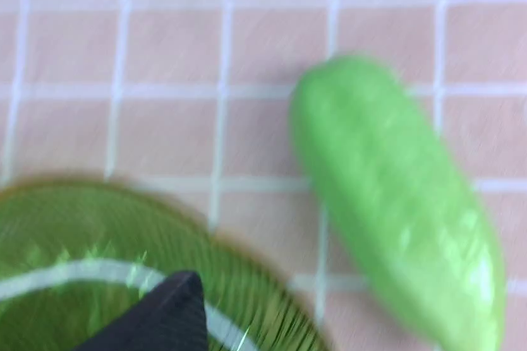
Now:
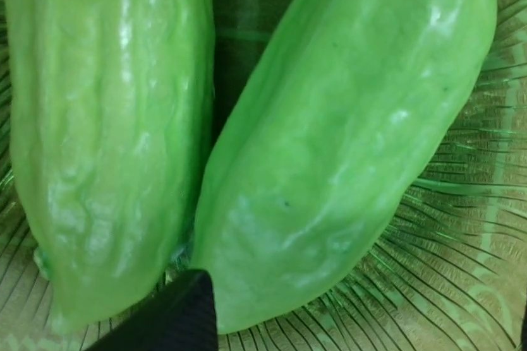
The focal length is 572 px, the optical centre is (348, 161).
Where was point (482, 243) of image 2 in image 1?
out of view
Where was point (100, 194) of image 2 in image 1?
out of view
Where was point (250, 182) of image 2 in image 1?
out of view
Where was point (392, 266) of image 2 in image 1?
out of view
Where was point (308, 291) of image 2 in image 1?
out of view
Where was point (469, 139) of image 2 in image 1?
out of view
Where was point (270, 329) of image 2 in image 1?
out of view
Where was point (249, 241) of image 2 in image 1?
out of view
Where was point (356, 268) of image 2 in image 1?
out of view
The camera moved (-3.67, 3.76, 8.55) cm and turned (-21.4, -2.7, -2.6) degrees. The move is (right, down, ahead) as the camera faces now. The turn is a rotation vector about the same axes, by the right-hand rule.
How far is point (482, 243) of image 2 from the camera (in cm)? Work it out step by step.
Same point in image 1: out of view, so can't triangulate
Depth ≈ 17.4 cm
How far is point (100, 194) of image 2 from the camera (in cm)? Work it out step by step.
Same point in image 1: out of view, so can't triangulate
Depth ≈ 14.4 cm
